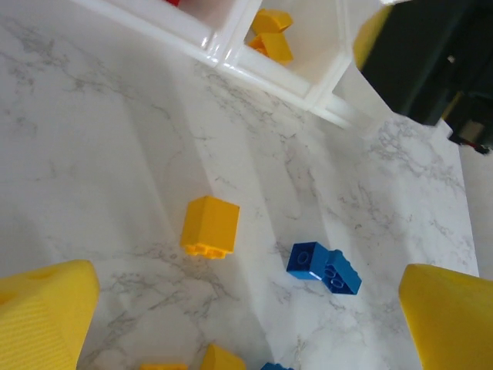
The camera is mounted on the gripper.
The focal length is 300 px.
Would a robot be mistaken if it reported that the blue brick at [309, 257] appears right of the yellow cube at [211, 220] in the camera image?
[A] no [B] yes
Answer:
A
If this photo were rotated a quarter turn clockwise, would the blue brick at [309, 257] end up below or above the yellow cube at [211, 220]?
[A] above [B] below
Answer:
B
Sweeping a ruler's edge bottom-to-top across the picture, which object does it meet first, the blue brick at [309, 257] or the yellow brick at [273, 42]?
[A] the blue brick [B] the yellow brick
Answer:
A
